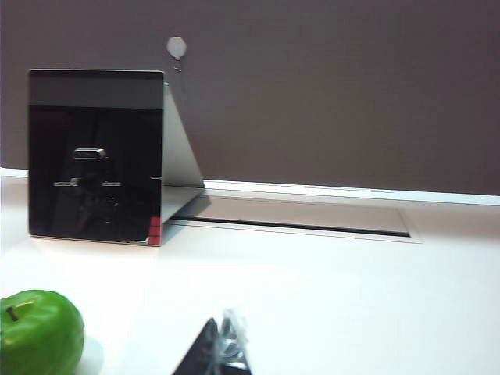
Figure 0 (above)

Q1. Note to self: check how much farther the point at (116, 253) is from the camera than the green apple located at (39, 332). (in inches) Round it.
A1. 9

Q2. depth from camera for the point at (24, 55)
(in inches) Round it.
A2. 24

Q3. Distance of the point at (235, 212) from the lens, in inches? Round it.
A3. 23

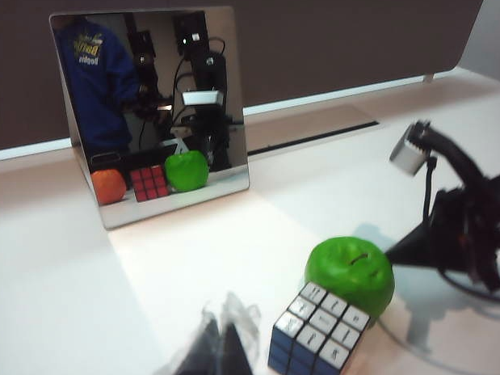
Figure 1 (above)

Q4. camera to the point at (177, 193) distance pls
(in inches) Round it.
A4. 18

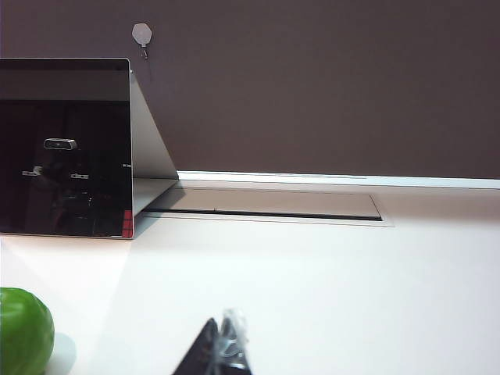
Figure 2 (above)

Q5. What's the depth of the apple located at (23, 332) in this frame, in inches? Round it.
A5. 10

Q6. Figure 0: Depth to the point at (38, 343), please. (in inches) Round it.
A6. 10

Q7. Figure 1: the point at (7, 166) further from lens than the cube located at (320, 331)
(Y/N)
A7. Y

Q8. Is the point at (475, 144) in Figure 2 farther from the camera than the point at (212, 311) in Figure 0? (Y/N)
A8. Y

